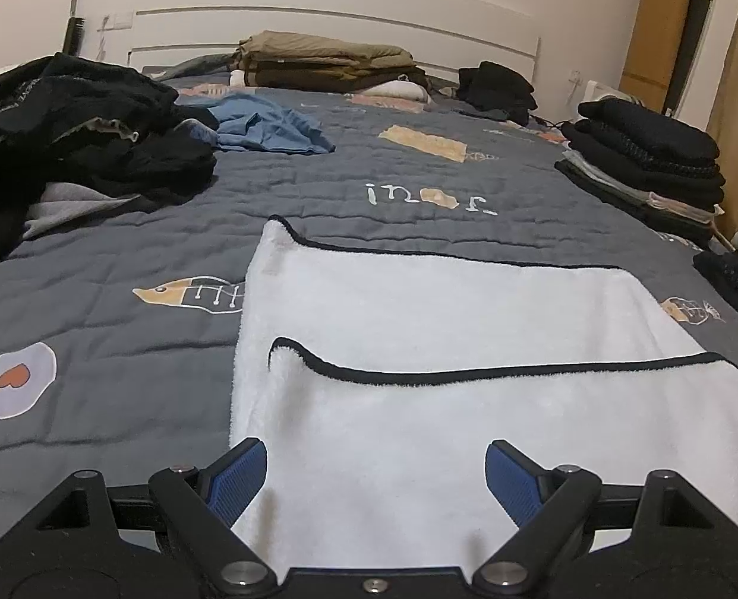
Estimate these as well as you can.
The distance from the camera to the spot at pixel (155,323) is 29.7 centimeters.
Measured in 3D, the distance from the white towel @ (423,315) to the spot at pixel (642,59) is 220.3 centimeters.
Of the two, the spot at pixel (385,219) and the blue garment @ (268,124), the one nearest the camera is the spot at pixel (385,219).
